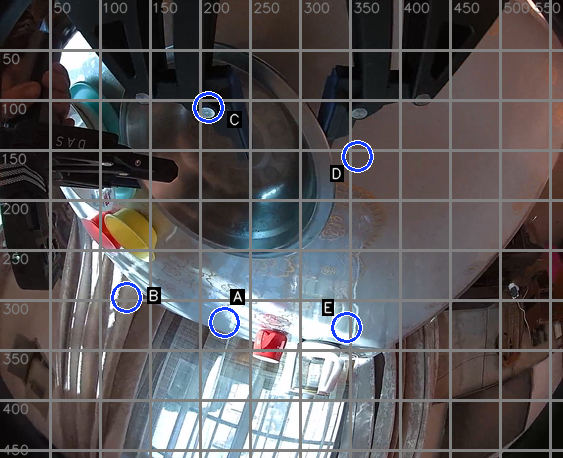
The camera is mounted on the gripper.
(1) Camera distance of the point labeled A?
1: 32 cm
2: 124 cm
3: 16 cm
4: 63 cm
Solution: 4
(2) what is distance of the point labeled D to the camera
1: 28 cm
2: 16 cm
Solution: 2
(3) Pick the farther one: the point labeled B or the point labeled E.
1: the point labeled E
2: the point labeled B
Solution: 2
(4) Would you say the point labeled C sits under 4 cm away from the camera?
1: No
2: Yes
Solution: 1
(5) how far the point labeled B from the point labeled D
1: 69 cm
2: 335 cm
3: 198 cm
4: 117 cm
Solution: 4
